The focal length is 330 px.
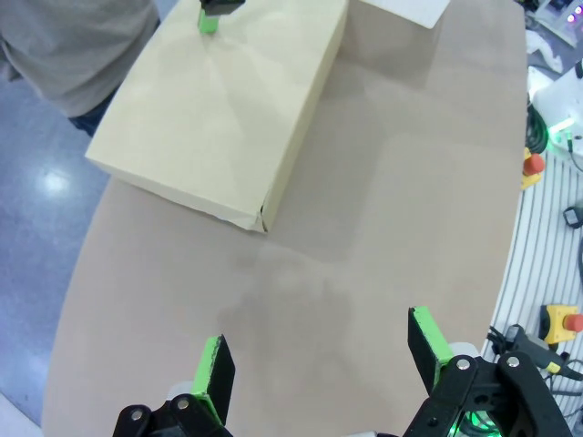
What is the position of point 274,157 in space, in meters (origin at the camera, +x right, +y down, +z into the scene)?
(-0.023, -0.077, 0.313)

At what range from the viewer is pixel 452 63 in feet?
1.55

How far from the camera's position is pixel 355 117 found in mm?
448

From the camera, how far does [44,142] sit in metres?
1.31

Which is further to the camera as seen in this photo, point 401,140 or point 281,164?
point 401,140

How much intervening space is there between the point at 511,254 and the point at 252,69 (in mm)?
559

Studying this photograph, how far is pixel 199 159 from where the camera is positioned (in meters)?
0.31

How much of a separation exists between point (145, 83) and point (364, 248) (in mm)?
339

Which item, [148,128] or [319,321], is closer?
[148,128]

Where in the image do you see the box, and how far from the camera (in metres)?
(228,109), 0.317 metres

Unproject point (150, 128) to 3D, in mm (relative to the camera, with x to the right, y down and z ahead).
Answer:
(-155, -114, 311)

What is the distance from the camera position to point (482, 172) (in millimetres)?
448

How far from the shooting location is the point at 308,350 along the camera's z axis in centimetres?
40.4

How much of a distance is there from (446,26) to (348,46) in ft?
0.71

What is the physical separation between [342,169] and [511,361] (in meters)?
0.38

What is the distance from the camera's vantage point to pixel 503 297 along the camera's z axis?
1.758 feet

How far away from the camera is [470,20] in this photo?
49.2 centimetres

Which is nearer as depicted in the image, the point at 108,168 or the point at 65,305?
the point at 108,168
